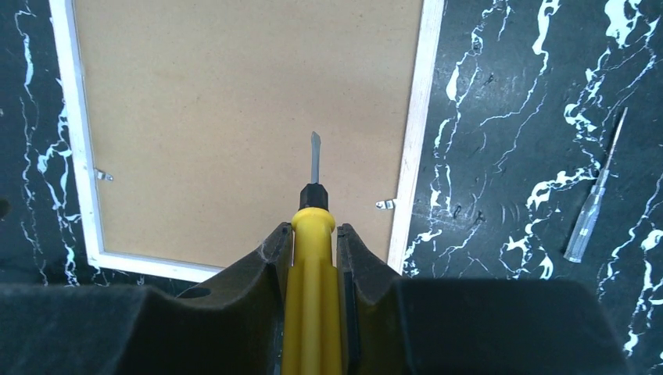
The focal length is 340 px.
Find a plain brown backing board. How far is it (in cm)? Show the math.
Position in the image: (234, 101)
Opposite edges: (90, 133), (403, 133)
Size in pixels = 403 − 90 = 313 px
Real size ≈ 30.5 cm
Distance from the camera = focal length × real size ÷ size in pixels = 340 × 30.5 ÷ 313 = 33.1 cm
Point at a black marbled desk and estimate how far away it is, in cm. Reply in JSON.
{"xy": [507, 94], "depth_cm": 28.1}
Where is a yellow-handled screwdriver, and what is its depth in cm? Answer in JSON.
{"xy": [313, 304], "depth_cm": 11.0}
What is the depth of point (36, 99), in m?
0.343
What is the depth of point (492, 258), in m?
0.323
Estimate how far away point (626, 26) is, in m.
0.257
